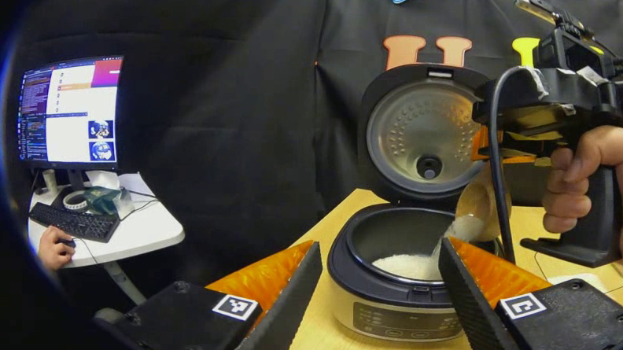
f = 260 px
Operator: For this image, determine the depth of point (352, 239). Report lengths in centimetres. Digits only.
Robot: 28.1
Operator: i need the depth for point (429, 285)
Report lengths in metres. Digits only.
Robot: 0.192
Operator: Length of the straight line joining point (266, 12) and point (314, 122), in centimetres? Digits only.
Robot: 54.2
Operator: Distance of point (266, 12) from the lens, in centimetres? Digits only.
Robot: 74.5
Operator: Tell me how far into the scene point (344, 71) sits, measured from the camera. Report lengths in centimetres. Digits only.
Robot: 85.3
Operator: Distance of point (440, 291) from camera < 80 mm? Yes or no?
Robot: no
